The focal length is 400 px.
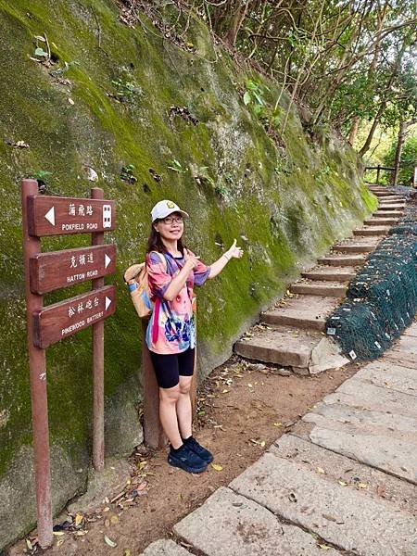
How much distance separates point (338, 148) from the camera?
40.6 ft

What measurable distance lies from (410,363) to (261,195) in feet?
11.1

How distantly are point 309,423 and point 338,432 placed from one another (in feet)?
0.82

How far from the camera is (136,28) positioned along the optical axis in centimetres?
520

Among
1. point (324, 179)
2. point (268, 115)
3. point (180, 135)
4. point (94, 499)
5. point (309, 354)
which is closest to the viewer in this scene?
point (94, 499)

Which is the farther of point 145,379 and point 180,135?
point 180,135

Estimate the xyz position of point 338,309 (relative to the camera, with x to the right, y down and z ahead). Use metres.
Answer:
(1.66, 0.41, 5.14)

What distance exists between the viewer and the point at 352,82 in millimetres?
11820

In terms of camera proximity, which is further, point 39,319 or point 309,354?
point 309,354

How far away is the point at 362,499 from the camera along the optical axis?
7.93 ft

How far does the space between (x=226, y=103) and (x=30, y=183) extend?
5115 millimetres

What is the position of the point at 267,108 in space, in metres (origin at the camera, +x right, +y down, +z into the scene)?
(1.22, -3.51, 8.37)

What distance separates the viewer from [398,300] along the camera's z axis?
19.1ft

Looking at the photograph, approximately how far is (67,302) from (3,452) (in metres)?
0.85

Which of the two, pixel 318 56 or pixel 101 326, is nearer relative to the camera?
pixel 101 326

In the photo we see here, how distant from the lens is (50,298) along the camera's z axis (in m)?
2.69

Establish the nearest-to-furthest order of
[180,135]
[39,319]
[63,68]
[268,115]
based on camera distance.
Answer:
[39,319], [63,68], [180,135], [268,115]

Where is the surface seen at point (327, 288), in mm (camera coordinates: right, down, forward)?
(1745, 156, 5906)

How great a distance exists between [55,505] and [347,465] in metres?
1.89

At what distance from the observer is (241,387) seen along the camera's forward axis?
4.03 meters

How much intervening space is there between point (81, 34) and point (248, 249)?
324cm

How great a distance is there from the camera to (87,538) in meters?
2.22

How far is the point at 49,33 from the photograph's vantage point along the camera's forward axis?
12.5 ft
